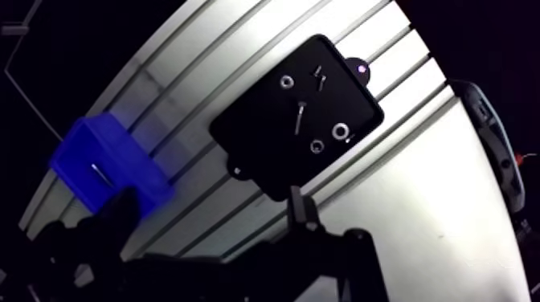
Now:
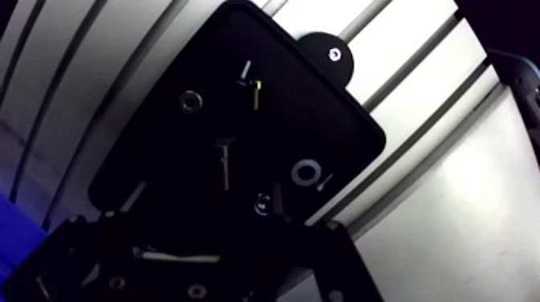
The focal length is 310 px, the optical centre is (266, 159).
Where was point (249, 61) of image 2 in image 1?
[320, 65]
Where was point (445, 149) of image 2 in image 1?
[419, 130]
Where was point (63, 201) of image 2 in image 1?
[178, 134]
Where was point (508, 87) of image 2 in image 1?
[459, 98]
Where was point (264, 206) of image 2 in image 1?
[317, 148]
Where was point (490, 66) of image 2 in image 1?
[448, 85]
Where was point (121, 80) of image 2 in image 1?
[246, 64]
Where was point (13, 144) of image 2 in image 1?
[153, 89]
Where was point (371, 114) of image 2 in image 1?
[378, 103]
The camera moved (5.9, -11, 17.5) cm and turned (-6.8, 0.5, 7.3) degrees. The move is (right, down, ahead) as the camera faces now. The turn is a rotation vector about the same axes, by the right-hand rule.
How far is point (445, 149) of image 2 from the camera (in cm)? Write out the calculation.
Match in image 1: (419, 130)
Lens distortion: too large to triangulate
Depth by eye ≈ 23.0 cm
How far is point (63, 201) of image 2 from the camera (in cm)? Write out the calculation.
Match in image 1: (178, 134)
Lens distortion: too large to triangulate
Depth by eye ≈ 24.8 cm
